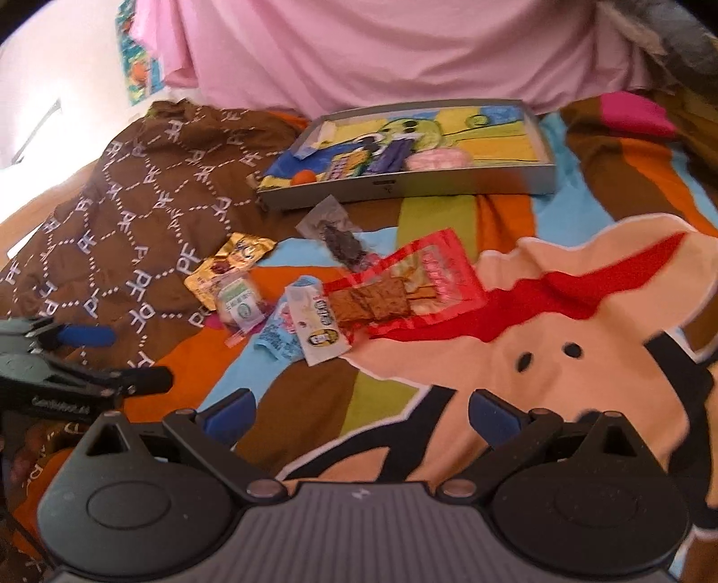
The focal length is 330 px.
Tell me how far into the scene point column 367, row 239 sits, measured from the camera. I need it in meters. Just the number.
0.330
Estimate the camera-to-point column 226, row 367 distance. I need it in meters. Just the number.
0.277
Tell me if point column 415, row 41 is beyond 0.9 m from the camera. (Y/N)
N
